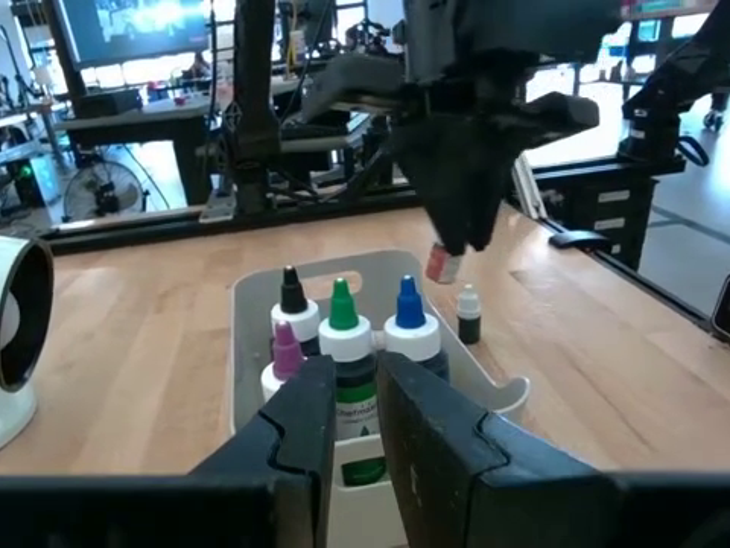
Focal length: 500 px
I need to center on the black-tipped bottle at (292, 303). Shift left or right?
left
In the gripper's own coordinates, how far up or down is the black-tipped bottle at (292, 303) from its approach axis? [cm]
down by 5.0 centimeters
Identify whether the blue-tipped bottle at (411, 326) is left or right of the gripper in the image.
right
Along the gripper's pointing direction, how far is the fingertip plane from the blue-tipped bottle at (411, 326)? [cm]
12.7 centimeters
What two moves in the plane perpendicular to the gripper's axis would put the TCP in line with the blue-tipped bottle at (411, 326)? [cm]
right by 4.2 centimeters / down by 5.0 centimeters
